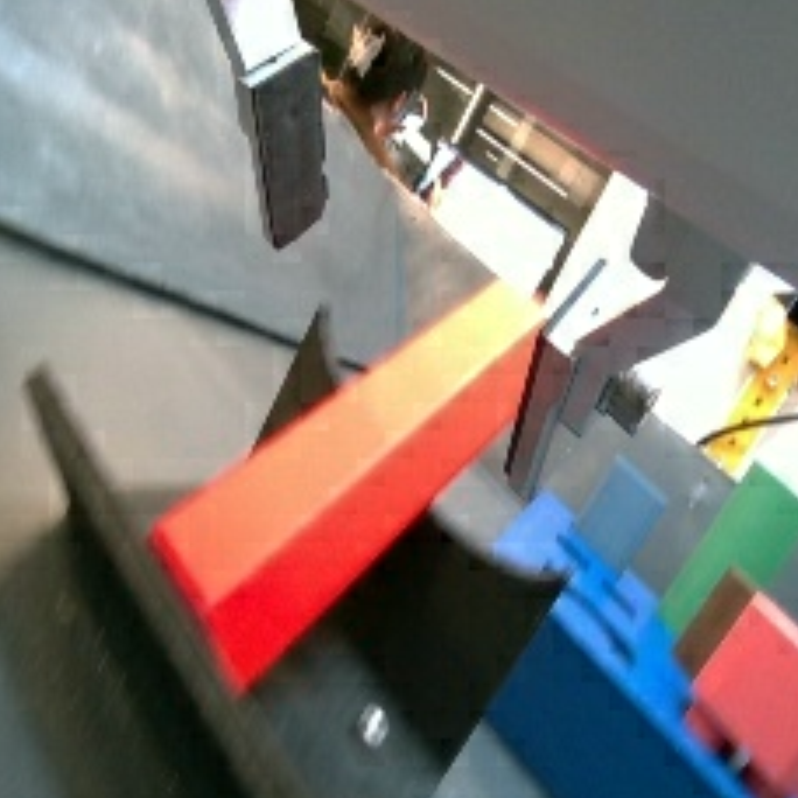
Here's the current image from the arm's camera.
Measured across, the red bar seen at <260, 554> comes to 4 cm.
